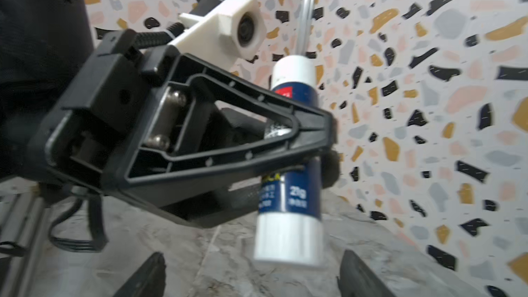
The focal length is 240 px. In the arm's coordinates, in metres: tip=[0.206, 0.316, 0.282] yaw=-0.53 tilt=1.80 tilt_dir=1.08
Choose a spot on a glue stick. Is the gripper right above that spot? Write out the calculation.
Glue stick: at (290, 229)
Spot straight below the gripper: (250, 263)
Offset right in the image ~ 0.011 m
Offset up in the image ~ -0.009 m (as if seen from straight overhead; perspective puts the point's pixel above the landing spot)
Image right, in the arm's axes = (cos(yaw), sin(yaw)) = (cos(-0.53), sin(-0.53)) = (0.863, -0.506)
Image up, in the arm's axes = (-sin(yaw), cos(yaw)) = (0.506, 0.863)
Move = offset right * image right + offset up * image up = 0.011 * (0.863, -0.506) + (-0.009) * (0.506, 0.863) = (0.005, -0.013) m
Goal = tip + move = (0.206, 0.316) + (0.005, -0.013) = (0.211, 0.303) m
Distance to move = sqrt(0.005**2 + (-0.013)**2) = 0.014 m
Lined up (within 0.02 m)? 0.014 < 0.02, so yes
